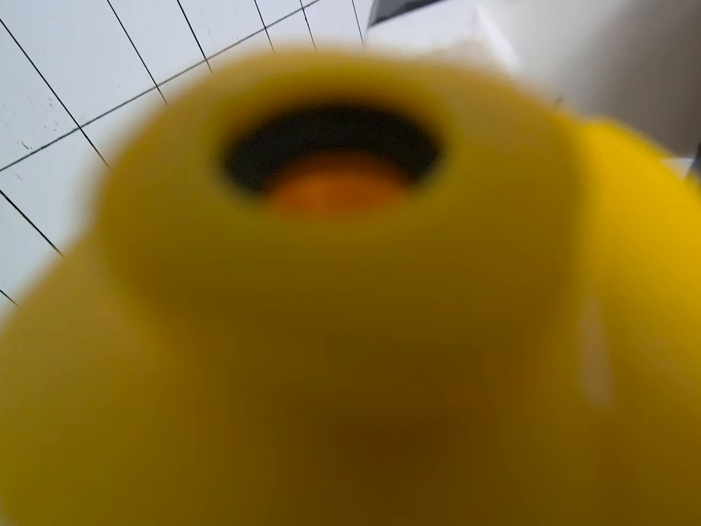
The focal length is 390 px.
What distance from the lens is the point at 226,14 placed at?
1.255ft

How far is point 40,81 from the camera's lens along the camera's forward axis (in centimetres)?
29.8

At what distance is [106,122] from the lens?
33.7 centimetres

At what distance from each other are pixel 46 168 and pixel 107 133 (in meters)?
0.054

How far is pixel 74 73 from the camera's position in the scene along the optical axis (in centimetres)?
31.1

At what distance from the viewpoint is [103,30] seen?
12.49 inches

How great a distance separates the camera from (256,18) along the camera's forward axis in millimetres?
406

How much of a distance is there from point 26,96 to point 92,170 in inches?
2.59

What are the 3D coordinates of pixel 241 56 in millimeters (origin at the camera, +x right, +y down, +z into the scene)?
(-115, -205, 406)

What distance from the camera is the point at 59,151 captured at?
0.319 m

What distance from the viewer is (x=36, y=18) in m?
0.287

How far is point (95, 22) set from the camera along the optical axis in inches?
12.28

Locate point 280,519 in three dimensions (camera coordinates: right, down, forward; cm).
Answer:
(-0.9, 3.1, 5.0)

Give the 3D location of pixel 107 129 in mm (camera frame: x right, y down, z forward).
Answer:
(-213, -110, 338)

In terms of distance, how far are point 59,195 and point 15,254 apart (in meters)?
0.056
